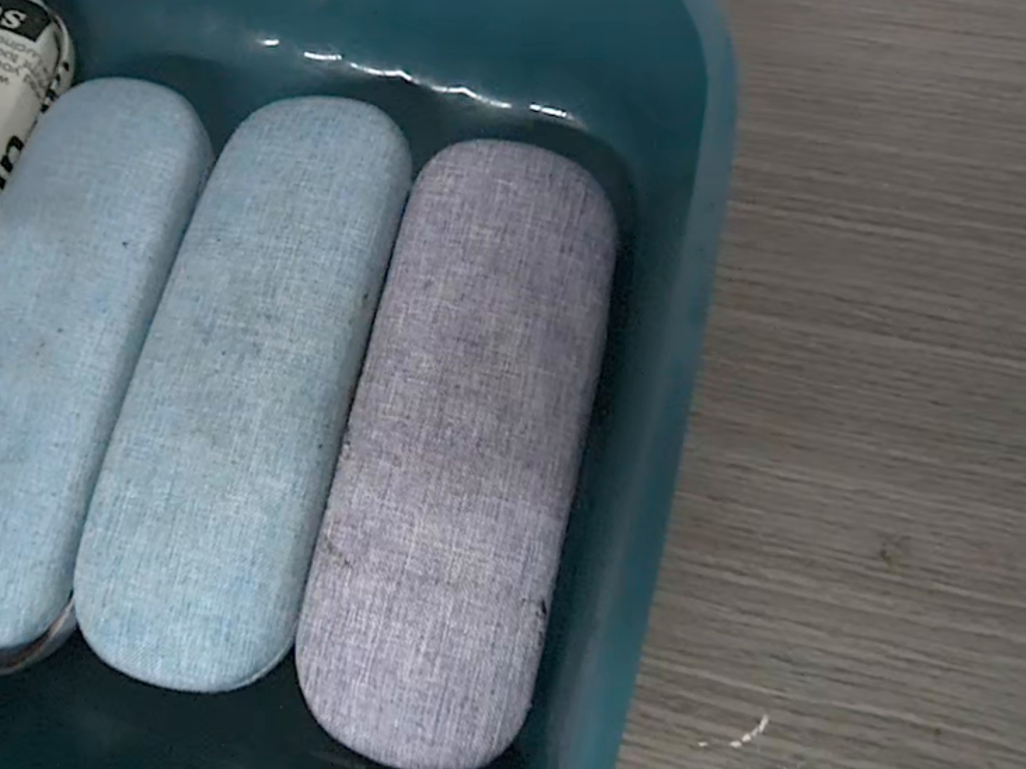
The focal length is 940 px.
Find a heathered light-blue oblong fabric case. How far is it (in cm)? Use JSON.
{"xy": [205, 509], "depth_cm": 23.1}
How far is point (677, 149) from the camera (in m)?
0.243
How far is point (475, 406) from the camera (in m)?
0.233
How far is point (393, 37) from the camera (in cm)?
30.2
